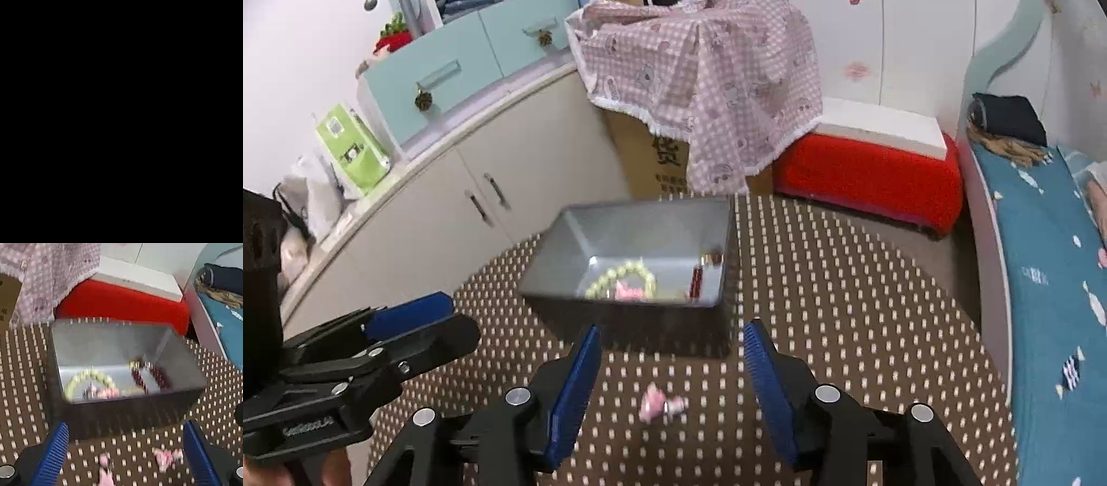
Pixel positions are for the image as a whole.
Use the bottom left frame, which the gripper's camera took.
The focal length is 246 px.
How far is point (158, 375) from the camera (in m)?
0.314
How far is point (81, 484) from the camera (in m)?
0.193
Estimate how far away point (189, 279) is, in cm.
156.5
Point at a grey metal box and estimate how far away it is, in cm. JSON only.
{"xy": [121, 402], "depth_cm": 19.5}
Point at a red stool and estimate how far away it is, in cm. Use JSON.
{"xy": [121, 303], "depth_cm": 132.7}
